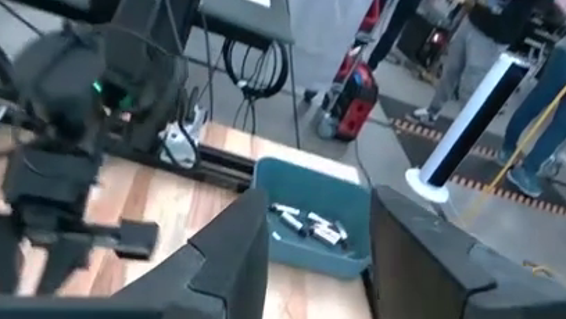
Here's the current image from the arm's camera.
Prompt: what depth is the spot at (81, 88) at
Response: about 327 mm

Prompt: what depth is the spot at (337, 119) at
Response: about 2749 mm

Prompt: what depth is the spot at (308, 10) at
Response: about 2183 mm

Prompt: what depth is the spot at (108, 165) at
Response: about 644 mm

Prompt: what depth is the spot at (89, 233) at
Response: about 357 mm

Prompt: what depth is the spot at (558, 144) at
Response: about 3325 mm

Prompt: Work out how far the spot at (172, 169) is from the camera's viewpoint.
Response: about 685 mm

